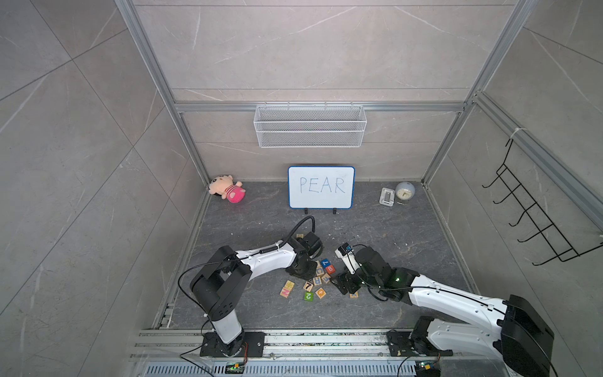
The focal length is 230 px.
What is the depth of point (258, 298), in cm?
85.5
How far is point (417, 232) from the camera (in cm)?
103.8
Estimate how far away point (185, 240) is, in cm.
106.6
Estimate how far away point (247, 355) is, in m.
0.731
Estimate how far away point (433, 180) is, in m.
1.240
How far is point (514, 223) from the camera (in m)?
0.726
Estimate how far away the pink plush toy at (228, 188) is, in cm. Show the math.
Edge pixels: (212, 180), (244, 195)
Real size ≈ 17.3 cm
Size in pixels = √((244 - 212)² + (195 - 180)²) = 35 px
Distance = focal length × real size / size in pixels = 230 × 17.3 / 35 = 113.7 cm
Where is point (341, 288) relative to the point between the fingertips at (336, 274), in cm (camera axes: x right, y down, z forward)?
0.4, 1.5, -9.3
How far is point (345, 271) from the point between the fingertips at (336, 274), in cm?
9.8
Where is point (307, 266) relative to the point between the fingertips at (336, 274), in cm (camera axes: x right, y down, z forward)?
-10.2, -3.3, -2.3
